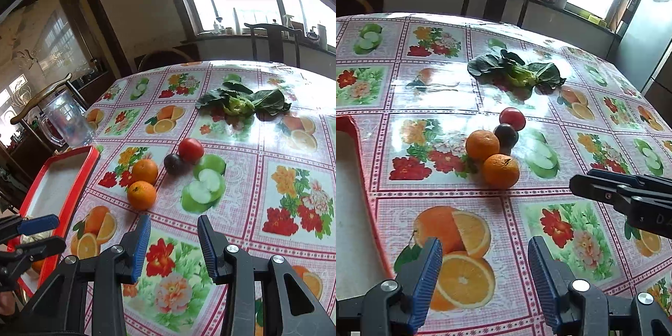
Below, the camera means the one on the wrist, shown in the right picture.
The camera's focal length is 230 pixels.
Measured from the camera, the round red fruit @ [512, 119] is 27.0 centimeters away.
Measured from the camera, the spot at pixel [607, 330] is 5.1 centimeters away.
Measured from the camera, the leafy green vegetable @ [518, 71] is 35.0 centimeters away.
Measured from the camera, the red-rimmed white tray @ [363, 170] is 15.5 centimeters away.
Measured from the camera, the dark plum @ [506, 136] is 25.6 centimeters away.
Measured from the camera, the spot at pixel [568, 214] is 23.2 centimeters away.
